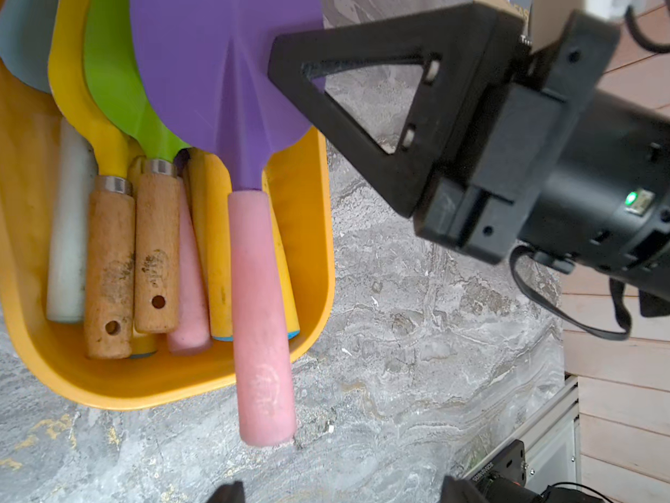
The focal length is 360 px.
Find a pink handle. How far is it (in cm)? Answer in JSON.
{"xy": [260, 317], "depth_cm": 14.8}
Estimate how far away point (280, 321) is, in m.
0.15
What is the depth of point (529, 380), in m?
0.55
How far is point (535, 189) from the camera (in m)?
0.10
